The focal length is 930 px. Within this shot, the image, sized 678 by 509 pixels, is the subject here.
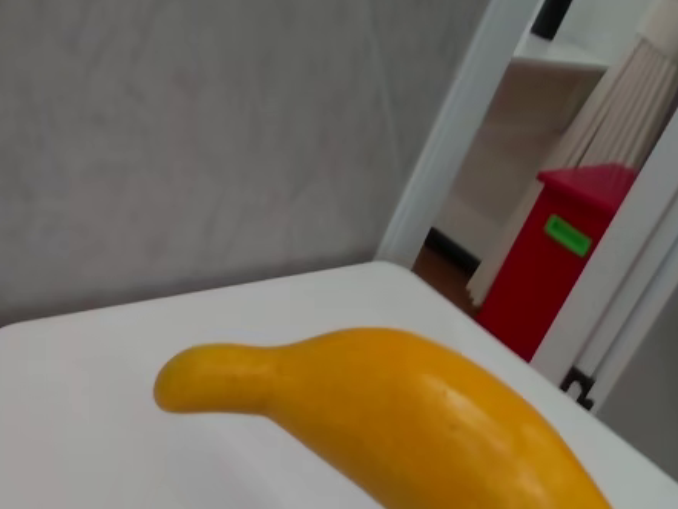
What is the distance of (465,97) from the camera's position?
2.612 ft

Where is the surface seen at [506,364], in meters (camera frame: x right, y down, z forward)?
(0.132, 0.086, 0.732)

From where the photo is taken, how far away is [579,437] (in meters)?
0.677

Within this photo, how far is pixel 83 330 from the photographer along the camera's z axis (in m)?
0.574

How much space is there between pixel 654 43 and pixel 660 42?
0.062 feet

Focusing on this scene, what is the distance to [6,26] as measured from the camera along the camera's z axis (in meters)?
0.456

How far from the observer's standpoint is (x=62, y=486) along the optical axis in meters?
0.460

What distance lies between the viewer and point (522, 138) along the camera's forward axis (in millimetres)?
2257

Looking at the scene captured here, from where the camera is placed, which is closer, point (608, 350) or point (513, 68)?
point (608, 350)

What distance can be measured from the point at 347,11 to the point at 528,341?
119.3 centimetres

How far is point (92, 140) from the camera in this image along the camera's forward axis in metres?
0.530

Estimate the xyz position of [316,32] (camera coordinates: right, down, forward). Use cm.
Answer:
(-1.4, -14.4, 60.8)

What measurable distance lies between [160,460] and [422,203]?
41.3 centimetres

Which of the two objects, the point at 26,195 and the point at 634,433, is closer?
the point at 26,195

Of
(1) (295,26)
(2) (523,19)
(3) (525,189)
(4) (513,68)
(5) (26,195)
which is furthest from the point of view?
(3) (525,189)

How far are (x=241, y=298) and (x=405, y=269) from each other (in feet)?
0.615

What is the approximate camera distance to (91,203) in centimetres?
55.7

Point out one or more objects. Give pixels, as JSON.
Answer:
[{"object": "banana", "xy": [488, 482]}]
